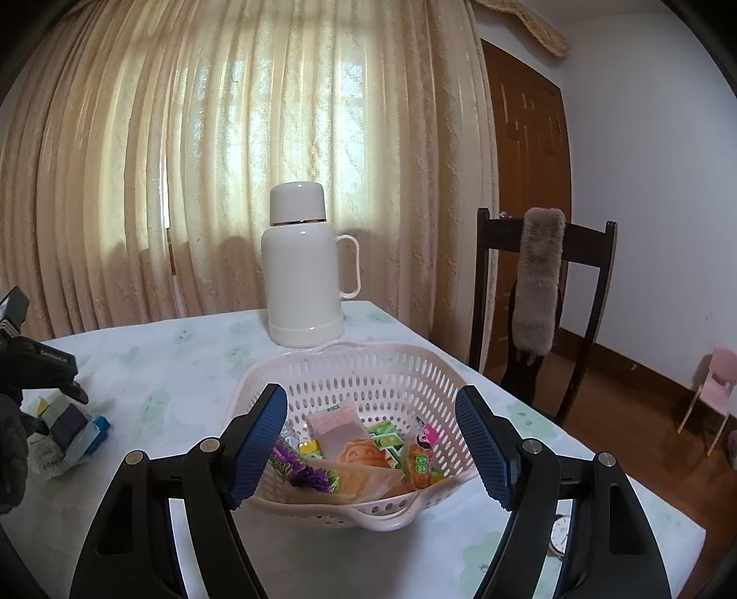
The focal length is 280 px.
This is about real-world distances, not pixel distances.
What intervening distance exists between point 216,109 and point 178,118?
0.453ft

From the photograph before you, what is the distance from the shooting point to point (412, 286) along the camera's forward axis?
118.0 cm

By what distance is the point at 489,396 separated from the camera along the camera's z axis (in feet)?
0.933

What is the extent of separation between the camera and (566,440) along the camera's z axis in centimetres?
20.0

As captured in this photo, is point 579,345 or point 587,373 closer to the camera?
point 587,373

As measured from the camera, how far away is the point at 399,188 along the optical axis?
98.2cm

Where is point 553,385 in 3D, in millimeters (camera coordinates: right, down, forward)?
(1184, 471, 1498)

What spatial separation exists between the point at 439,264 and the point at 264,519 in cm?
118.8

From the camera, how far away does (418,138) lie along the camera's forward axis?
946 millimetres

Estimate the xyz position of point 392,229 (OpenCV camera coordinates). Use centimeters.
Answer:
(8.6, -31.0, 103.1)

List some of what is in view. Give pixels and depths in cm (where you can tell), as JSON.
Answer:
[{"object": "watch", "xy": [559, 537]}, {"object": "pink basket", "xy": [368, 368], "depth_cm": 25.6}, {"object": "white thermos", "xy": [302, 276], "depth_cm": 39.4}, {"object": "box", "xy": [69, 422]}, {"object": "dark chair", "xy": [583, 244], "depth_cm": 51.9}]

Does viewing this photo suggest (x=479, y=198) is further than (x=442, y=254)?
No

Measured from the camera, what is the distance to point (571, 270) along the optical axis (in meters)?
1.741

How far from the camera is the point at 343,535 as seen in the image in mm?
142

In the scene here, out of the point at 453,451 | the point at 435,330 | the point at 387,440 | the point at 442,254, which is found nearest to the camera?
the point at 453,451

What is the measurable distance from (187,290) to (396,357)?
0.897 metres

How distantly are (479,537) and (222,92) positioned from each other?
3.928ft

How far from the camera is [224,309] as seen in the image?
0.874 m
